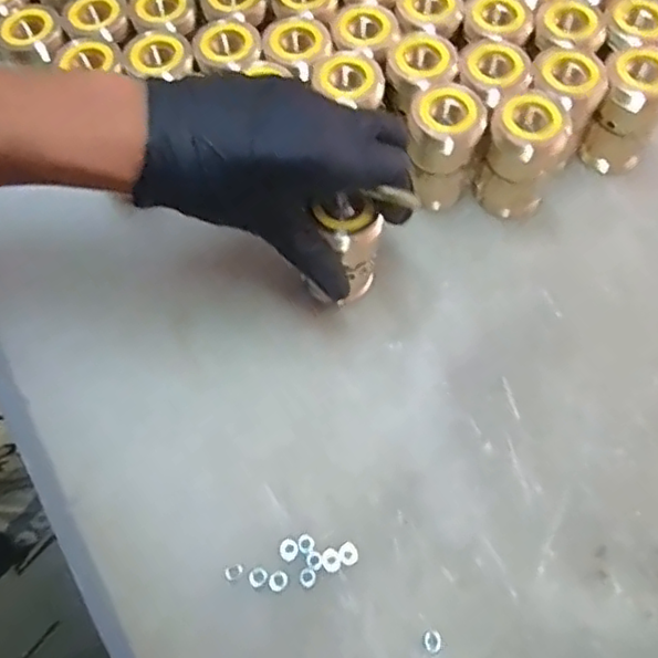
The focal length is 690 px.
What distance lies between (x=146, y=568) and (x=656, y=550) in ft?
0.817

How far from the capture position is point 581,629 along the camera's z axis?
0.337 metres

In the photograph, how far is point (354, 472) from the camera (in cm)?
36.3

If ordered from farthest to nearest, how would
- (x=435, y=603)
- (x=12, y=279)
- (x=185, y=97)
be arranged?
(x=12, y=279) > (x=435, y=603) > (x=185, y=97)

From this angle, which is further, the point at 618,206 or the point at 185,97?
the point at 618,206

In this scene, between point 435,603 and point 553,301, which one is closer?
point 435,603

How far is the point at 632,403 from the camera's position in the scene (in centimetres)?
37.9

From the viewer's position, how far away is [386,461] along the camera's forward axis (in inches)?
14.38

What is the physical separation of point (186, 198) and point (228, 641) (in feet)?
0.669

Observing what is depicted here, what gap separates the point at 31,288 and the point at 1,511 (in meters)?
0.350

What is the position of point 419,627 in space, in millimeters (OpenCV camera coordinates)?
(41, 134, 332)

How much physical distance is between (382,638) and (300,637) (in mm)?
37

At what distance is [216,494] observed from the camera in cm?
36.3

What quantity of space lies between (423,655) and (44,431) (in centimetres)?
22.7

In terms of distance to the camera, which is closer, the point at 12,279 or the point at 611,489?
the point at 611,489

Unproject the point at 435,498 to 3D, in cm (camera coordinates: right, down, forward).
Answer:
(5.3, 8.3, 35.9)

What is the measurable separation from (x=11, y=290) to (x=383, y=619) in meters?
0.280

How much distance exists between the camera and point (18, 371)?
1.312 feet

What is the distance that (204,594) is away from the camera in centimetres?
34.3

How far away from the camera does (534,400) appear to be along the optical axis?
1.249 ft

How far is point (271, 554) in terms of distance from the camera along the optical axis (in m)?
0.345

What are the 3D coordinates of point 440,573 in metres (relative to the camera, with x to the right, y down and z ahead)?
(0.053, 0.114, 0.343)

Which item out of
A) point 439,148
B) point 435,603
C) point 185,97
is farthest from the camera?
point 439,148
